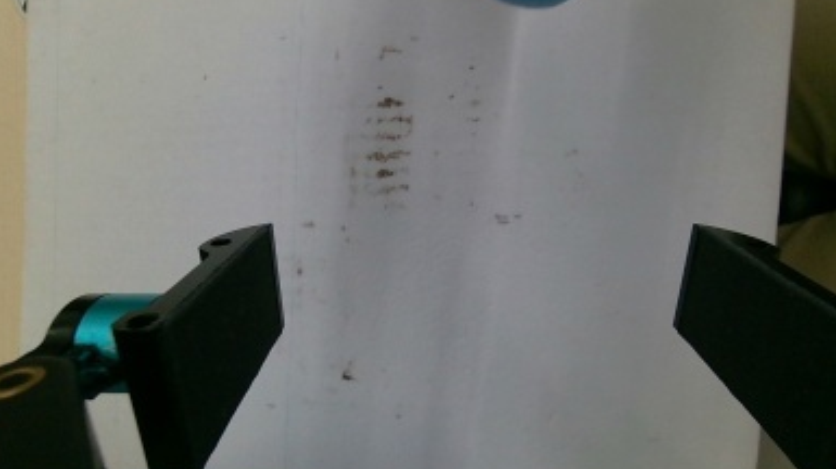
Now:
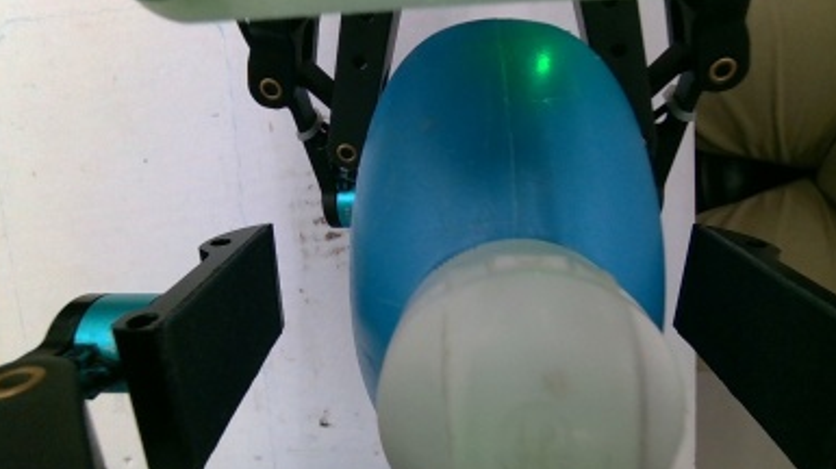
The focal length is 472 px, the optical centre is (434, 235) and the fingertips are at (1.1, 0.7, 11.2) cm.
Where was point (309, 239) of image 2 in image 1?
[359, 175]
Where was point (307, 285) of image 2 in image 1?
[350, 223]
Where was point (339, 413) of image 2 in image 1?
[365, 367]
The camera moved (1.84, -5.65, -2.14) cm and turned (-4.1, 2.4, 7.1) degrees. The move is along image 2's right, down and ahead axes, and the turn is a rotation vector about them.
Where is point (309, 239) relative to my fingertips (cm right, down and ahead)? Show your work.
In image 1: (359, 175)
Lens distortion: small
Corrected for the turn = (359, 175) rotated by (4.1, -2.4, -7.1) degrees = (329, 151)
Shift in y = 151 − 239 = -88 px
Pixels from centre = 151 − 235 = -84 px
Depth = (focal length × move down − pixels from centre × move ahead) ÷ shift = (472 × (-5.65) − (-84) × (-2.14)) ÷ (-88) = (-2666.8 − 179.76) ÷ (-88) = -2846.56 ÷ (-88) = 32.3 cm
Right of the camera = (x − centre x) × depth ÷ focal length = (309 − 434) × 32.3 ÷ 472 = -8.6 cm
Down from the camera = (y − centre y) × depth ÷ focal length = (239 − 235) × 32.3 ÷ 472 = 0.3 cm
From the fingertips = (right, down, depth) − fingertips = (-8.6, 0.3, 32.3) − (1.1, 0.7, 11.2) = (-9.7, -0.4, 21.1) cm
Between the fingers? no
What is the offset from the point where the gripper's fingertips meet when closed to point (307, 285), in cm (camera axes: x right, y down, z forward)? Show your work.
In image 1: (350, 223)
Lens distortion: small
Corrected for the turn = (350, 223) rotated by (4.1, -2.4, -7.1) degrees = (326, 201)
Shift in y = 201 − 285 = -84 px
Pixels from centre = 201 − 235 = -34 px
Depth = (focal length × move down − pixels from centre × move ahead) ÷ shift = (472 × (-5.65) − (-34) × (-2.14)) ÷ (-84) = (-2666.8 − 72.76) ÷ (-84) = -2739.56 ÷ (-84) = 32.6 cm
Right of the camera = (x − centre x) × depth ÷ focal length = (307 − 434) × 32.6 ÷ 472 = -8.8 cm
Down from the camera = (y − centre y) × depth ÷ focal length = (285 − 235) × 32.6 ÷ 472 = 3.5 cm
From the fingertips = (right, down, depth) − fingertips = (-8.8, 3.5, 32.6) − (1.1, 0.7, 11.2) = (-9.9, 2.8, 21.4) cm
Between the fingers? no
